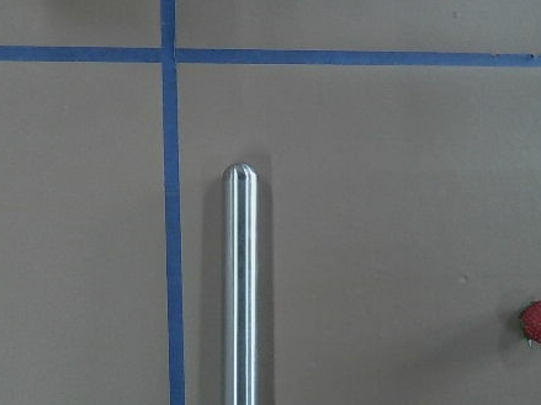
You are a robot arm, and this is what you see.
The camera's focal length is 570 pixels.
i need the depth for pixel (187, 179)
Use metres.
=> 0.381 m
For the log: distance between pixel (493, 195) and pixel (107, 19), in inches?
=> 11.6 in
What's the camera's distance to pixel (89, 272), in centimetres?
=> 37.0 cm
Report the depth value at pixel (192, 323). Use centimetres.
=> 38.0 cm
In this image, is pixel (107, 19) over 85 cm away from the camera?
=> no
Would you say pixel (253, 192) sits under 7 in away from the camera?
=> no
